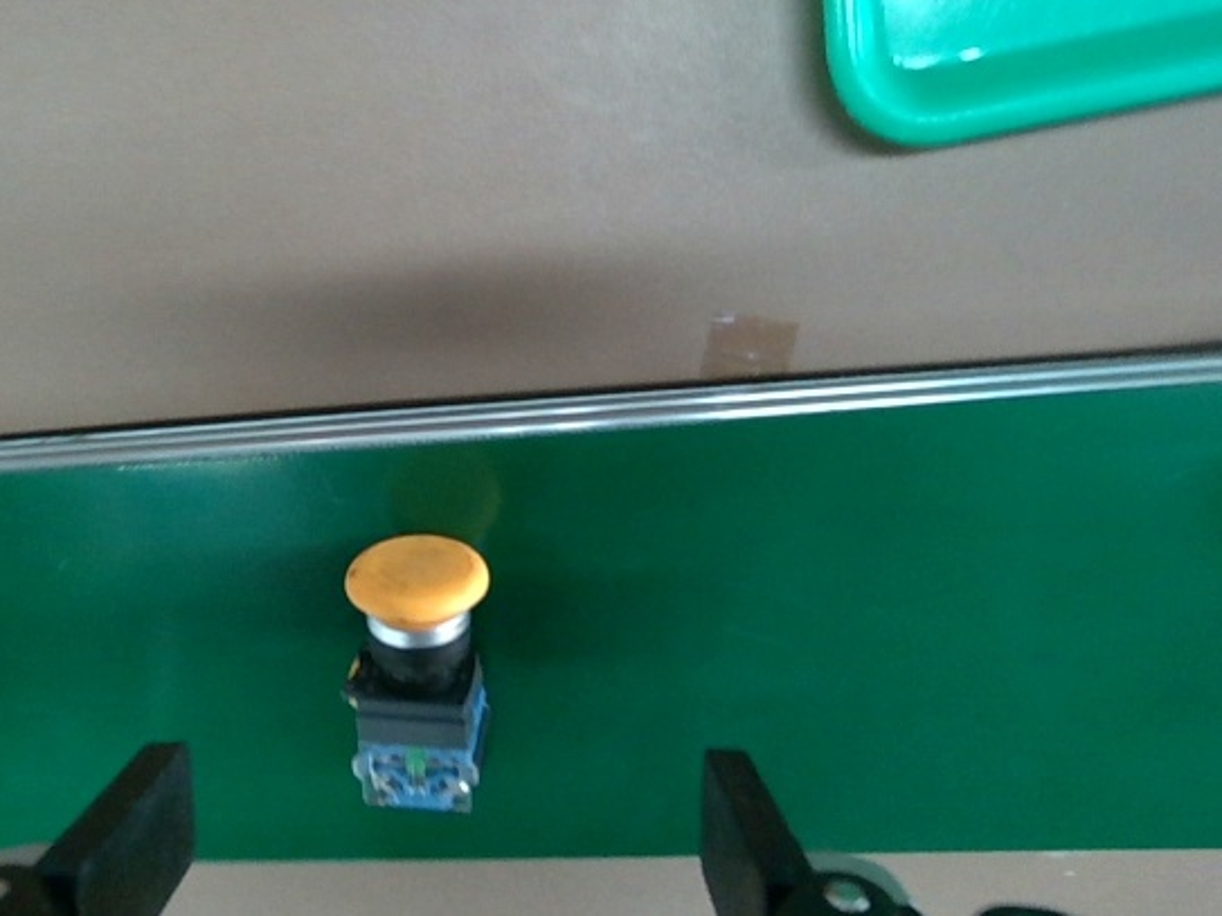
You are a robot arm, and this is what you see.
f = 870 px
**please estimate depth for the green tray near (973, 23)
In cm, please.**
It's about 25.7 centimetres away.

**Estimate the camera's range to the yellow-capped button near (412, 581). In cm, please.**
I'd say 24.1 centimetres.

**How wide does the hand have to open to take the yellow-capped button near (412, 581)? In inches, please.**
Roughly 1.4 inches.

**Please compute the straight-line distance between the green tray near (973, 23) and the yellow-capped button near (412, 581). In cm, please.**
Roughly 23.3 centimetres.

